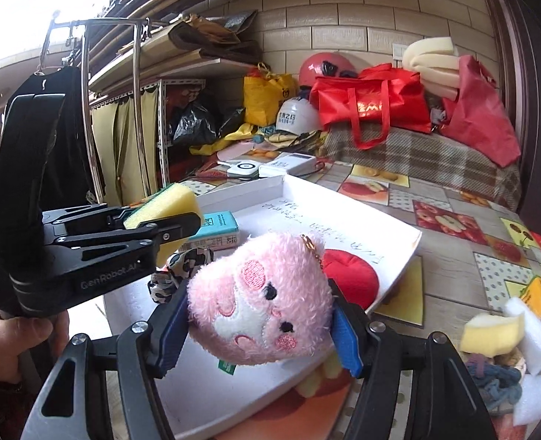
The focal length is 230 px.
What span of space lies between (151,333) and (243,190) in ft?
0.963

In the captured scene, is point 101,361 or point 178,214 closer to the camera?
point 101,361

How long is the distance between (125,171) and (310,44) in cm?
130.7

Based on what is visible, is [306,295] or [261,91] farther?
[261,91]

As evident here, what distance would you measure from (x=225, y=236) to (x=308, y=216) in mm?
143

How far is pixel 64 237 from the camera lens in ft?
0.300

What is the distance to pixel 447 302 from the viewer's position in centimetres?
18.2

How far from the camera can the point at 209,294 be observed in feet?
0.295

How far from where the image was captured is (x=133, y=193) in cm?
125.8

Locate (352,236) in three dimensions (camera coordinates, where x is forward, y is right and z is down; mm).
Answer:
(292, 111, 21)

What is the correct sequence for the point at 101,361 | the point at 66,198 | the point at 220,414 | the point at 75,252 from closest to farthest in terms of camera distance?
the point at 101,361, the point at 75,252, the point at 220,414, the point at 66,198

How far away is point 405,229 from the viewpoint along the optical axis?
240mm

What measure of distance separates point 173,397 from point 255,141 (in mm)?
871

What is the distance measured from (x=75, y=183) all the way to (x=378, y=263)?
46.93 inches

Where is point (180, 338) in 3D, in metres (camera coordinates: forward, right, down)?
(0.081, -0.037, 0.050)

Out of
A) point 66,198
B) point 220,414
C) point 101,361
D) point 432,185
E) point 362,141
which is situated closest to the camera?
point 101,361

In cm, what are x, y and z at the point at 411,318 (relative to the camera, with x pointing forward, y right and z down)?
(17.3, 13.5, 9.3)

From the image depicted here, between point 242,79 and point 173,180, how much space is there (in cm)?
66.4

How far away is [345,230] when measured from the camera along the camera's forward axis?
0.992 ft

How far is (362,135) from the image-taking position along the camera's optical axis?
2.147ft

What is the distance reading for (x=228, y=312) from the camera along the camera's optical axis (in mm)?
87

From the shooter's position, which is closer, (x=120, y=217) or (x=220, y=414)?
(x=220, y=414)

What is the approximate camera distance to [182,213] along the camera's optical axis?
16.6 cm
